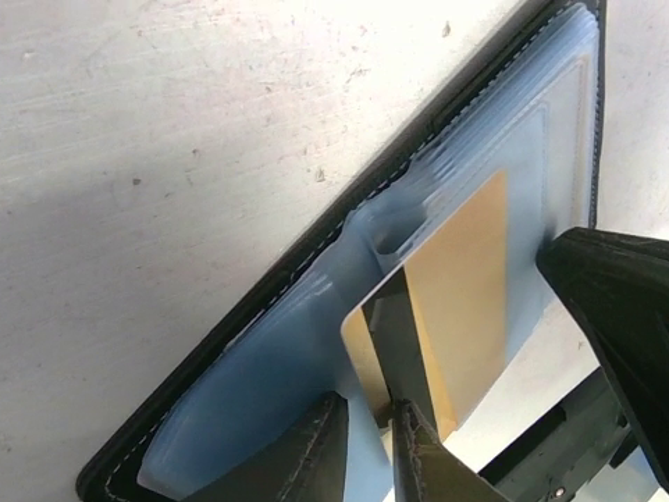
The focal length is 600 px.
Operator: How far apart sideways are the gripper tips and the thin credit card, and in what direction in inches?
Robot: right: 0.6 in
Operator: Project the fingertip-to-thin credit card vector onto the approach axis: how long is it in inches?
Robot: 0.7 in
